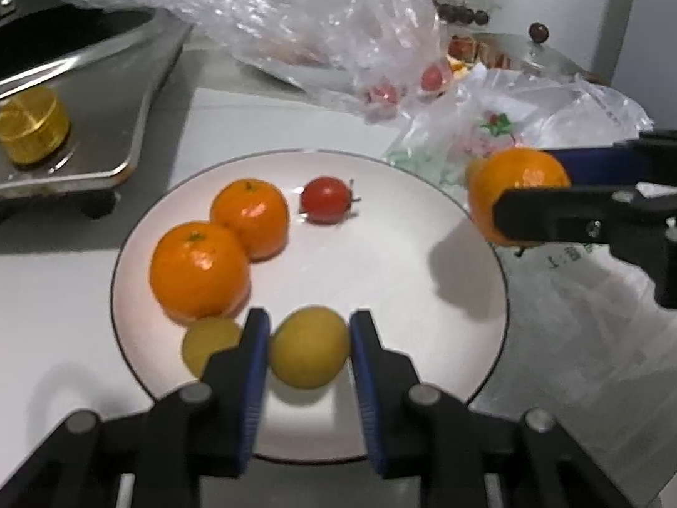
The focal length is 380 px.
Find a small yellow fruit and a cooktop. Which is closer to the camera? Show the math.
Small yellow fruit: pixel (309, 346), depth ≈ 10.7 cm
Cooktop: pixel (15, 147), depth ≈ 14.0 cm
Comparison: 10.7 < 14.0
Answer: small yellow fruit
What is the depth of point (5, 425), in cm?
11.7
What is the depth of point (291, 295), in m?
0.18
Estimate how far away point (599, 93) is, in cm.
28.3
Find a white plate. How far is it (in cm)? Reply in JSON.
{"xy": [409, 272], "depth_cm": 19.4}
